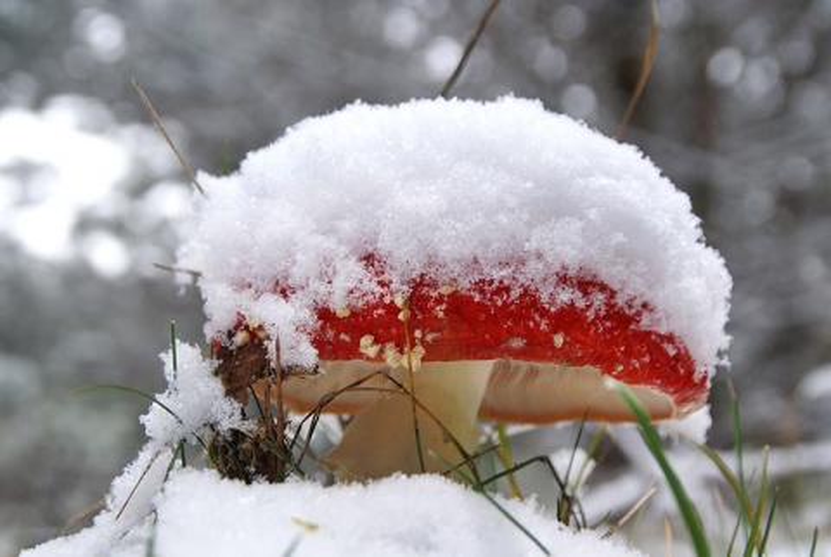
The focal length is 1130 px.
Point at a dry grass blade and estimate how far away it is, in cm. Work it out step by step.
Pixel: (390, 393)
Endpoints: (317, 403), (473, 457)
Span in pixels = √((473 - 317)² + (457 - 403)²) = 165 px
Real span ≈ 3.5 cm
Depth = focal length · real span / span in pixels = 1130 · 3.5 / 165 = 24.0 cm
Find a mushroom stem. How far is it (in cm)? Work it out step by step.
Pixel: (395, 424)
Endpoints: (333, 473), (492, 367)
Span in pixels = √((492 - 333)² + (473 - 367)²) = 191 px
Real span ≈ 4.2 cm
Depth = focal length · real span / span in pixels = 1130 · 4.2 / 191 = 24.8 cm
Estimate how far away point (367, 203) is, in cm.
21.3
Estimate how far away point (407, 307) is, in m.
0.203
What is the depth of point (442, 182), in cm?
21.3
